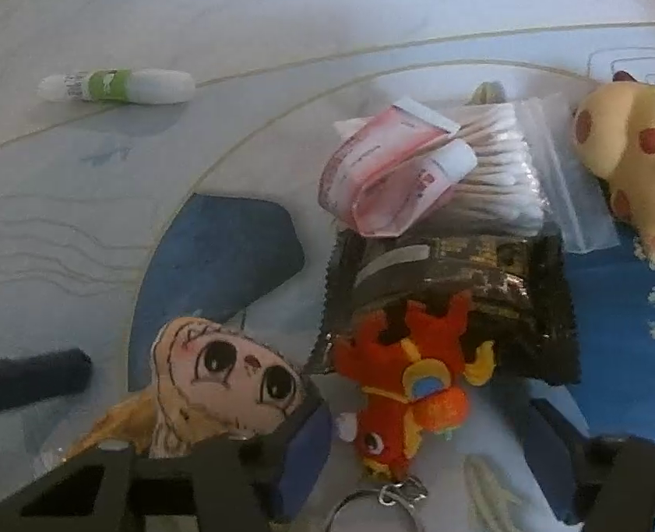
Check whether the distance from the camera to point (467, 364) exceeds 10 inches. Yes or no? No
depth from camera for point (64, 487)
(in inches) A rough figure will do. Roughly 3 inches from the viewpoint.
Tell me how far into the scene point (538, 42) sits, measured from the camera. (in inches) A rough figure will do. It's roughly 10 inches from the lens.
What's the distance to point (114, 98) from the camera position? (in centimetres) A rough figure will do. I'd estimate 29 centimetres.
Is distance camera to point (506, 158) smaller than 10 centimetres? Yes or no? No
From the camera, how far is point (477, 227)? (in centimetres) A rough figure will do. I'd say 17 centimetres.
